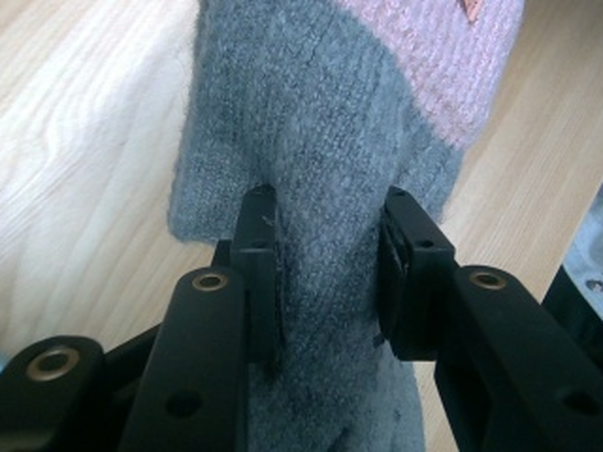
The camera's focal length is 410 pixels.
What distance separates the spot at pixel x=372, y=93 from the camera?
8.8 cm
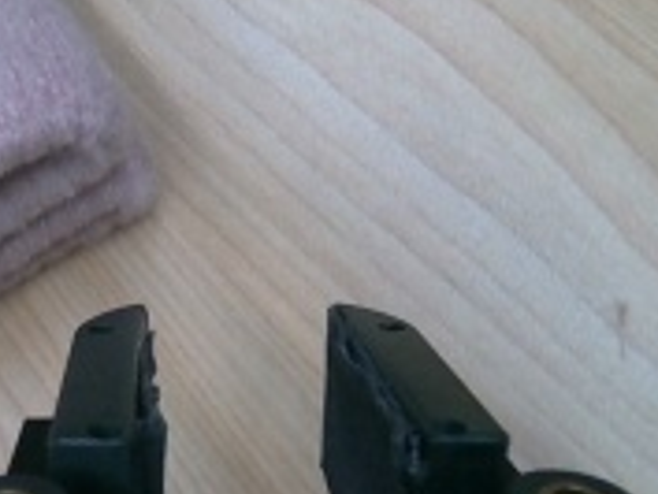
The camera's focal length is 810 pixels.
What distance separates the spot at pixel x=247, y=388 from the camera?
14.9 cm
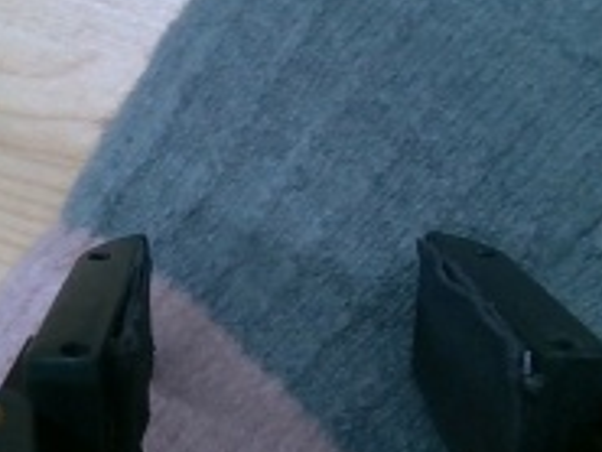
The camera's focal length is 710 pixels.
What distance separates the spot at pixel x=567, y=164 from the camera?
12.1 cm
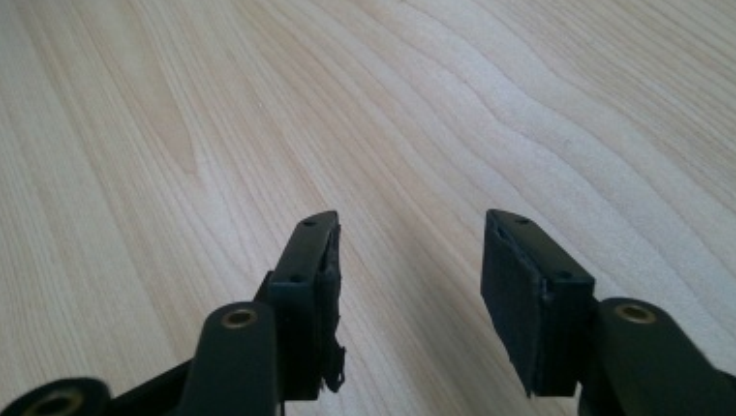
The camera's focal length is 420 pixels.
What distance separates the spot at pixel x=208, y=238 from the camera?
16.3 cm
